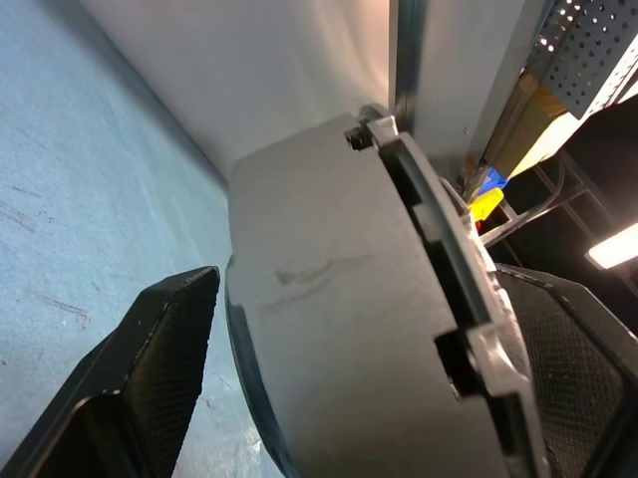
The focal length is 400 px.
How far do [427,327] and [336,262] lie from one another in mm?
19

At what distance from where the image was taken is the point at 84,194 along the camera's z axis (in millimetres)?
242

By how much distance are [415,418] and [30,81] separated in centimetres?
30.4

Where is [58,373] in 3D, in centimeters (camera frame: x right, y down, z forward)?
(-10.2, 5.1, 15.3)

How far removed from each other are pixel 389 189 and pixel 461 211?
14 millimetres

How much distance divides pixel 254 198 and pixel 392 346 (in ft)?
0.125

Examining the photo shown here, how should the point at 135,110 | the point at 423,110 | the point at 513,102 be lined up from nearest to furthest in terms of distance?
the point at 135,110 < the point at 513,102 < the point at 423,110

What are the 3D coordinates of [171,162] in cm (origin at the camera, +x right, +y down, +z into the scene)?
(-17.5, -9.7, 46.8)

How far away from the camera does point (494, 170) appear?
0.784 meters

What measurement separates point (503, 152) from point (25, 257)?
2.321ft

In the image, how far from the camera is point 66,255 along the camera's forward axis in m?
0.195

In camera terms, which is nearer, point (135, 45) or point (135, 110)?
point (135, 110)

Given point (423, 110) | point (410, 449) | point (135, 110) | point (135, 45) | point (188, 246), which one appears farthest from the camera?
point (423, 110)

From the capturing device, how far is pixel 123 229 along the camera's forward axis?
0.267 m

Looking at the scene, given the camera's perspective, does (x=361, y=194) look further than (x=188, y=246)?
No

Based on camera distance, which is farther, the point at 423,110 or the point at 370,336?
the point at 423,110

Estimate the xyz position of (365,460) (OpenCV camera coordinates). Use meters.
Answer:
(0.007, 0.034, 0.061)

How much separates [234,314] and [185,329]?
0.056 feet

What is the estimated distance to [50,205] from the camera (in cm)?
20.4

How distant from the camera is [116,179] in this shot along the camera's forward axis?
296 millimetres

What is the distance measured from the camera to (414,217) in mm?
70

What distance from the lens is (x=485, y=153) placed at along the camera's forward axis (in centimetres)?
71.6

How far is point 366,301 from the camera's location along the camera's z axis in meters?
0.065
